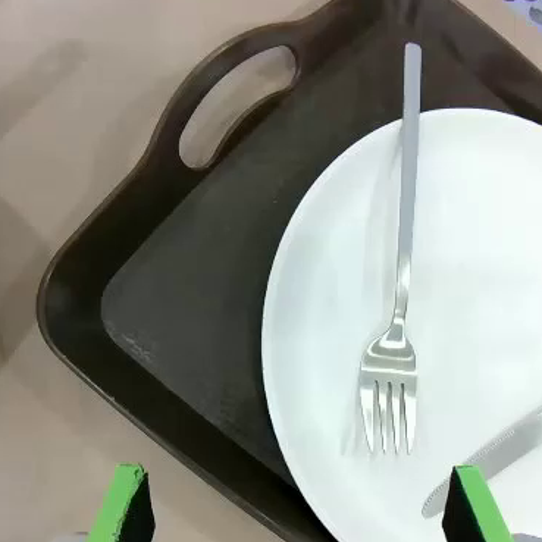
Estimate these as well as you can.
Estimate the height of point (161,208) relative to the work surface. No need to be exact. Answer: Its height is 0 cm.
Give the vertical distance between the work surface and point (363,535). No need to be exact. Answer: It's 2 cm up.
